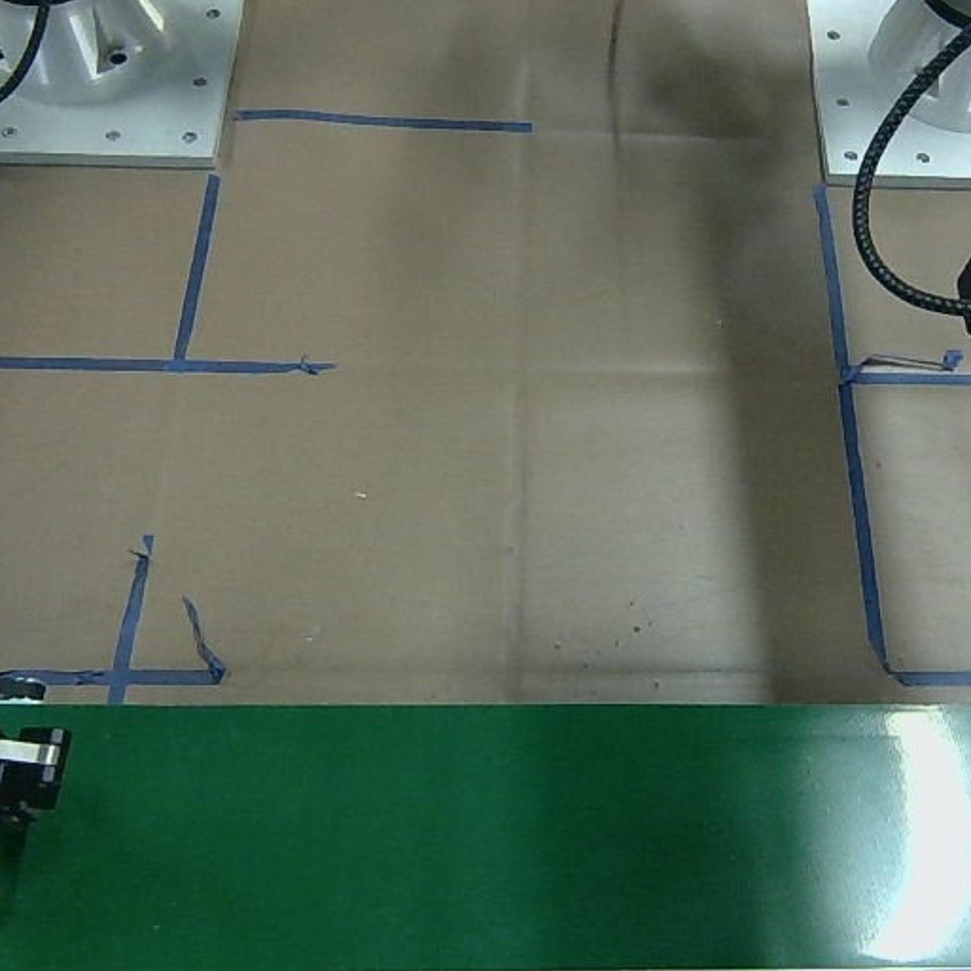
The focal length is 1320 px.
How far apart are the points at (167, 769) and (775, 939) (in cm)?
35.2
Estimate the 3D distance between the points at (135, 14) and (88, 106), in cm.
8.3
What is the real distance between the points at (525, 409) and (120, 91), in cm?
44.1
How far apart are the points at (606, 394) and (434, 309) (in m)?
0.15
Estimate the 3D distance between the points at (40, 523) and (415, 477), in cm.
25.4
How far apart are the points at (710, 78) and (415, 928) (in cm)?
73.2
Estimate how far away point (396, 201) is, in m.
1.04
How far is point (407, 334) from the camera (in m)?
0.98
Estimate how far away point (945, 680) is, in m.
0.87
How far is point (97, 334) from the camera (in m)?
0.98
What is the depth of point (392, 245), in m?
1.03
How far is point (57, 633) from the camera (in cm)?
85.7
